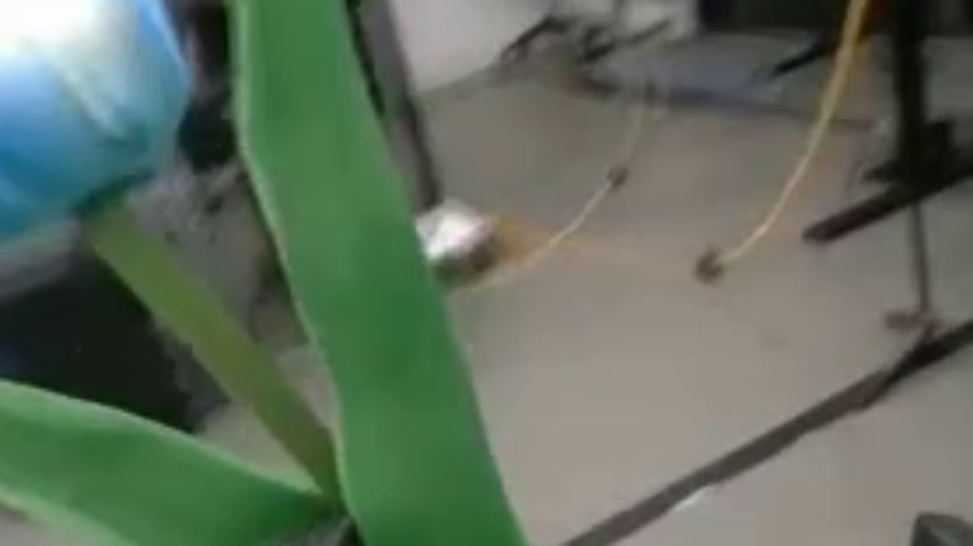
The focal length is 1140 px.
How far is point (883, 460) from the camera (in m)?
2.005
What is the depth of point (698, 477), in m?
2.106
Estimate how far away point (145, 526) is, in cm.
10.3
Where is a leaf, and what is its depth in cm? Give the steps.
Location: (89, 467)
Endpoints: (25, 514), (77, 399)
Size in the image = sqrt((77 - 25)^2 + (514 - 399)^2) = 126 px
Real size: about 1.1 cm
Distance = focal length * real size / size in the image = 1140 * 1.1 / 126 = 10.0 cm
